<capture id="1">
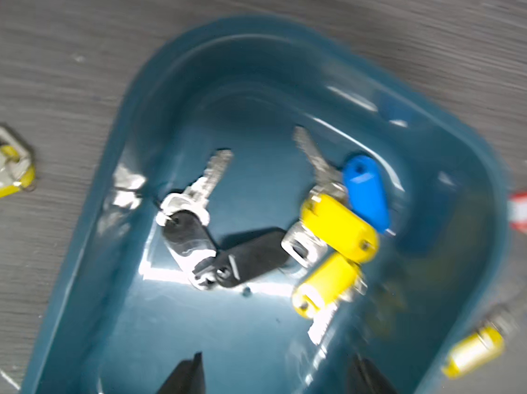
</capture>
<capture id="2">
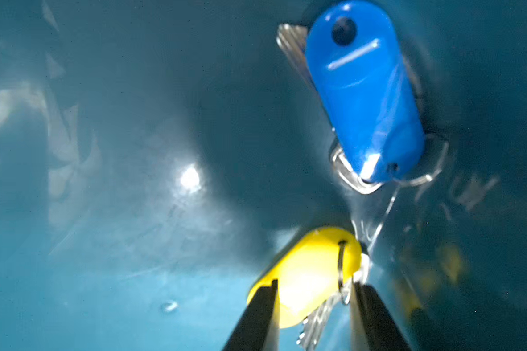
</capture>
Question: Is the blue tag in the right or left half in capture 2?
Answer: Right.

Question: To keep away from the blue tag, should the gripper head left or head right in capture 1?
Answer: Left.

